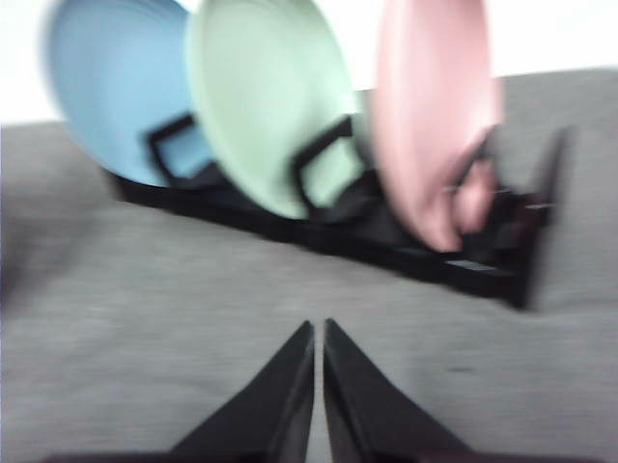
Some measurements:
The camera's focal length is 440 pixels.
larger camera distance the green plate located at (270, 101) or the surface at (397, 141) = the green plate located at (270, 101)
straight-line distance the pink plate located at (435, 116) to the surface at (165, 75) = 29.4 centimetres
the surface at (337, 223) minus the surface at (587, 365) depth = 10.3 centimetres
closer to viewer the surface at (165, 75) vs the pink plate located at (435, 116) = the pink plate located at (435, 116)
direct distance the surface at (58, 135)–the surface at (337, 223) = 55.0 centimetres
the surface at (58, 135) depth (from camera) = 67.4 centimetres
